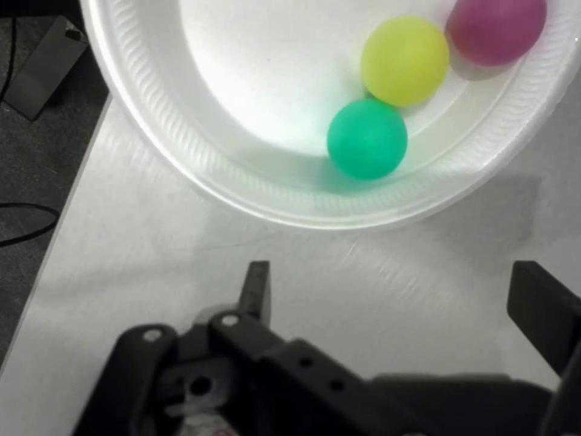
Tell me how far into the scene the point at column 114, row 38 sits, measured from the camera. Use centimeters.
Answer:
19.4 centimeters.
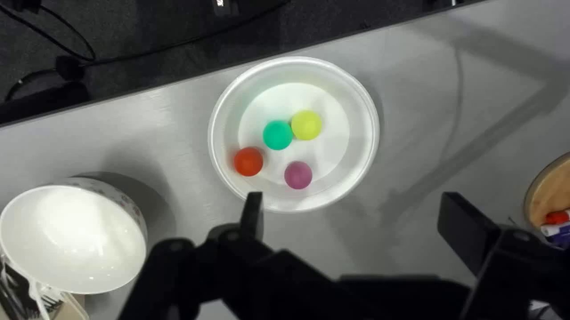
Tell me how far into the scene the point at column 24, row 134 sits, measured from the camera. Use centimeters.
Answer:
42.7 centimeters.
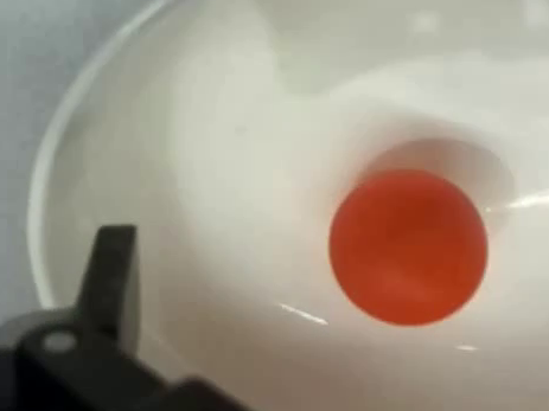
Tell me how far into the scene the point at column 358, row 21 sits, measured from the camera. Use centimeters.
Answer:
20.0 centimeters.
